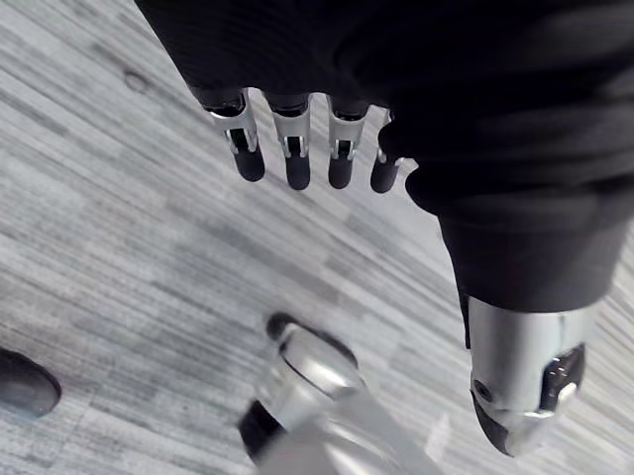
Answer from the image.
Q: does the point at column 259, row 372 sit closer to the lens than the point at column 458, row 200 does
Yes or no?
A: No
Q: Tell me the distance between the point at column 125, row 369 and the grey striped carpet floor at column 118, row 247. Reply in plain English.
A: Measured in 3D, the distance from the point at column 125, row 369 to the grey striped carpet floor at column 118, row 247 is 20.3 cm.
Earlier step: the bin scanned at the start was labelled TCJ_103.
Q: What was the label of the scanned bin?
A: The scanned bin was labelled TCJ_103.
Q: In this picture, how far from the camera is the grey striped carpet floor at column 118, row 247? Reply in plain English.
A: The z-distance from the camera to the grey striped carpet floor at column 118, row 247 is 50.0 cm.
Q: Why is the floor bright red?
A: It isn't red; it's grey.
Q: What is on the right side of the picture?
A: It is a large robotic thumb with a black sleeve and a silver metal tip.
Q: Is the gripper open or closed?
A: The robot hand is open, with its thumb apart from the fingers.
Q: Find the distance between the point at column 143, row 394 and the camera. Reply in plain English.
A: In this image, the depth of the point at column 143, row 394 is roughly 50.6 cm.
